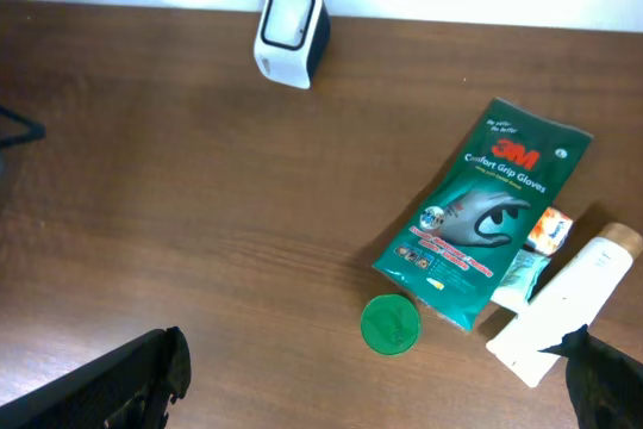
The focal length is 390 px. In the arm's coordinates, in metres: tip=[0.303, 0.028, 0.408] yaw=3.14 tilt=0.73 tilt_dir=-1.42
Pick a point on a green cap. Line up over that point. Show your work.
Green cap: at (389, 321)
Spot straight below the gripper: (410, 336)
Gap right in the picture ≈ -0.021 m
Gap up in the picture ≈ 0.015 m
Picture right, in the arm's axes = (cos(yaw), sin(yaw)) = (cos(3.14), sin(3.14)) = (-1.000, 0.002)
Picture up, in the arm's axes = (-sin(yaw), cos(yaw)) = (-0.002, -1.000)
Move = gap right · picture right + gap up · picture up = -0.021 · (-1.000, 0.002) + 0.015 · (-0.002, -1.000) = (0.021, -0.015) m
New position = tip + move = (0.303, 0.028) + (0.021, -0.015) = (0.324, 0.013) m
Length of the move = √(0.021² + (-0.015)²) = 0.026 m
Lined up before the move (within 0.02 m)? 0.026 ≥ 0.02, so no
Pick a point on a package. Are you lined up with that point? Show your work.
Package: at (445, 260)
Spot straight below the gripper: (410, 336)
Gap right in the picture ≈ 0.044 m
Gap up in the picture ≈ 0.086 m
Picture right, in the arm's axes = (cos(yaw), sin(yaw)) = (cos(3.14), sin(3.14)) = (-1.000, 0.002)
Picture up, in the arm's axes = (-sin(yaw), cos(yaw)) = (-0.002, -1.000)
Move = gap right · picture right + gap up · picture up = 0.044 · (-1.000, 0.002) + 0.086 · (-0.002, -1.000) = (-0.044, -0.086) m
New position = tip + move = (0.303, 0.028) + (-0.044, -0.086) = (0.259, -0.058) m
Length of the move = √((-0.044)² + (-0.086)²) = 0.097 m
Lined up (within 0.02 m)? 0.097 ≥ 0.02, so no
